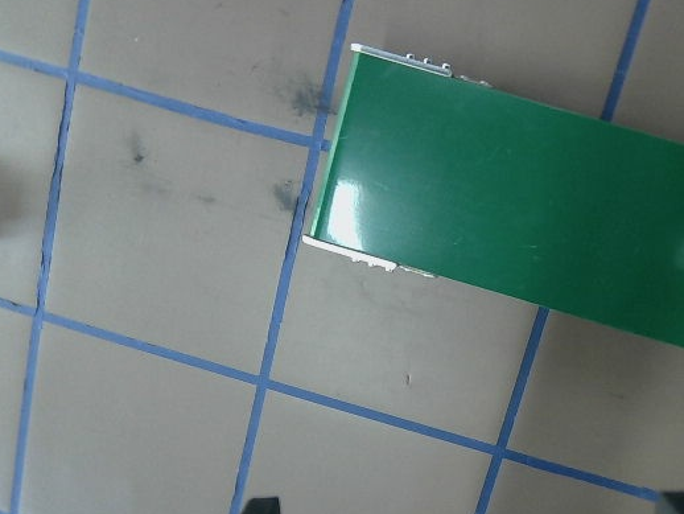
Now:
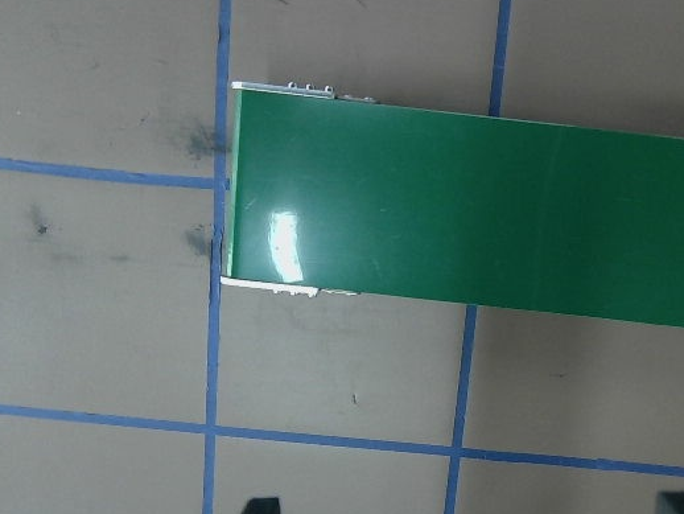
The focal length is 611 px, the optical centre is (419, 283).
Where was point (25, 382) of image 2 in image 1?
[97, 302]
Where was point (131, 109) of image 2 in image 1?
[244, 54]
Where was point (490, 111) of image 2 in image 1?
[603, 115]
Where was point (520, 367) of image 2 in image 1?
[581, 381]
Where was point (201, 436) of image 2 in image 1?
[252, 387]
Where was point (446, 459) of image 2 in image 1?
[488, 457]
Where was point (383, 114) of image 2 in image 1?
[496, 100]
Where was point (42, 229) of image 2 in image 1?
[139, 157]
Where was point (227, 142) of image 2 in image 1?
[332, 103]
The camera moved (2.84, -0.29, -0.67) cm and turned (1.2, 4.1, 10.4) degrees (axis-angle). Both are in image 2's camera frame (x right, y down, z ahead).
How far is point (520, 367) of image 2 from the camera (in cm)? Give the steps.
Same point in image 1: (581, 381)
Lens distortion: small
Corrected for the turn = (581, 381) rotated by (-1.2, -4.1, -10.4) degrees = (551, 366)
Parallax in x = 551 - 520 = 31 px
Pixels from centre = 551 - 419 = 132 px
Depth = (focal length * move right - pixels from centre * move ahead) / parallax = (611 * 2.84 - 132 * (-0.67)) / 31 = (1735.24 - (-88.44)) / 31 = 1823.68 / 31 = 58.8 cm
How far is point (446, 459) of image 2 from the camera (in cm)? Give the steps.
Same point in image 1: (488, 457)
Lens distortion: small
Corrected for the turn = (488, 457) rotated by (-1.2, -4.1, -10.4) degrees = (476, 458)
Parallax in x = 476 - 446 = 30 px
Pixels from centre = 476 - 419 = 57 px
Depth = (focal length * move right - pixels from centre * move ahead) / parallax = (611 * 2.84 - 57 * (-0.67)) / 30 = (1735.24 - (-38.19)) / 30 = 1773.43 / 30 = 59.1 cm
